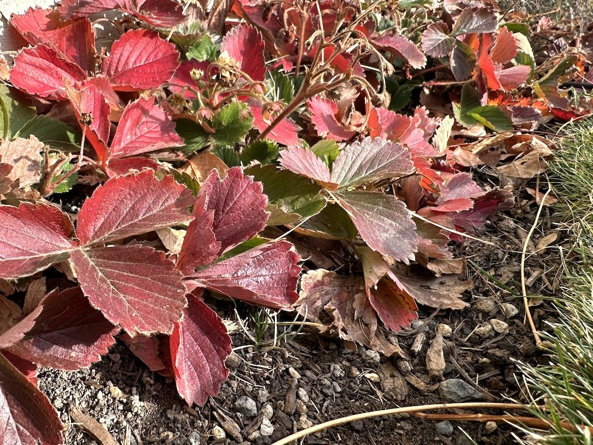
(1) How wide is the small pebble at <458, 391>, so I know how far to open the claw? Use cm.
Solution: 1.1 centimetres.
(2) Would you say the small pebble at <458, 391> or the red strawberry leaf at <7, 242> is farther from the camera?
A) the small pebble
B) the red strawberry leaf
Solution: A)
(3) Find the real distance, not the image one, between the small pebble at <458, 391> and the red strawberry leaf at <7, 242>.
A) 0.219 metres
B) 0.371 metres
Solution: A)
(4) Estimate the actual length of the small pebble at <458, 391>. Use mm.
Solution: 21 millimetres.
